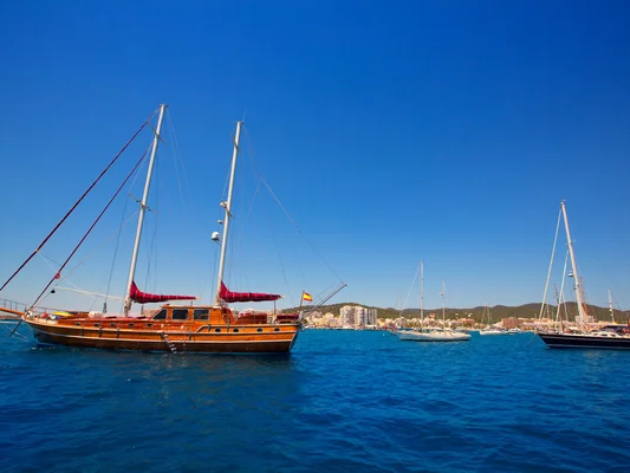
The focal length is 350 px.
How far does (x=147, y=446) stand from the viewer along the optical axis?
8.94 m

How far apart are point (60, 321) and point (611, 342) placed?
219 feet

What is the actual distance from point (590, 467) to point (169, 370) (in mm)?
20149

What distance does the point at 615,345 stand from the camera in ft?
162

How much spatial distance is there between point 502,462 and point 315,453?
4.72m

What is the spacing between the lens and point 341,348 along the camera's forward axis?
55.1 m

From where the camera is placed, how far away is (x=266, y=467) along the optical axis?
312 inches

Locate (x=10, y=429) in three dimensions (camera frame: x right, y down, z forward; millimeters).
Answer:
(-8813, 5597, 9920)

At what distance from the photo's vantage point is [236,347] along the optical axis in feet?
94.1

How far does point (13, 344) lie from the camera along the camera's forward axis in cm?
3788

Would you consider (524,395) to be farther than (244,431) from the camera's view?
Yes

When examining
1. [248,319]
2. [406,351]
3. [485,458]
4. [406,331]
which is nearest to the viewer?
[485,458]

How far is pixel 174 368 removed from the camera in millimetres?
22007

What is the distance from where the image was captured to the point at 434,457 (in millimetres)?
9098

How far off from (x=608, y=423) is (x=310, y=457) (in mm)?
11695

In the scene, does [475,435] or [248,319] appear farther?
[248,319]

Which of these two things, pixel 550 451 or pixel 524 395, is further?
pixel 524 395

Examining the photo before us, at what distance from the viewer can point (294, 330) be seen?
96.0 feet

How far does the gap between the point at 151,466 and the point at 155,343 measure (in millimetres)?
23622

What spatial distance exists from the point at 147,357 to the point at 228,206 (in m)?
14.9

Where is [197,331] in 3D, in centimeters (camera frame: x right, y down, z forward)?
(-968, 790, 2850)

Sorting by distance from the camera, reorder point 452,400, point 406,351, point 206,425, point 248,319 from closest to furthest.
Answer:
point 206,425 < point 452,400 < point 248,319 < point 406,351

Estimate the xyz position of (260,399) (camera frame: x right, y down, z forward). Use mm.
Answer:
(-2365, 7047, 14949)
